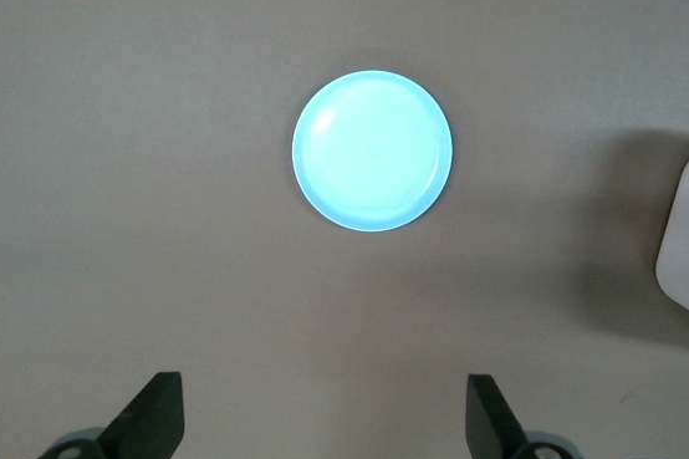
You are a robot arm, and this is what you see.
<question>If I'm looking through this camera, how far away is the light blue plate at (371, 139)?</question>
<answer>Somewhere near 22.6 in.</answer>
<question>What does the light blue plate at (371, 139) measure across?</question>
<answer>7.3 in</answer>
